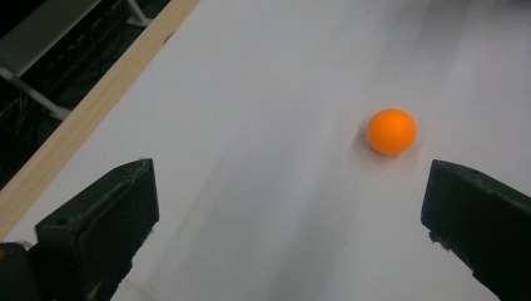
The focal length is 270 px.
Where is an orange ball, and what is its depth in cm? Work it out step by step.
Location: (391, 128)
Edge pixels: (391, 109), (391, 154)
Size in the image = 154 - 109 = 45 px
True size ≈ 3.8 cm
Distance from the camera = focal length * true size / size in the image = 270 * 3.8 / 45 = 22.8 cm
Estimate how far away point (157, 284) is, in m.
0.238
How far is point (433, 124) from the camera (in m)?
0.257
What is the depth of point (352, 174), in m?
0.250
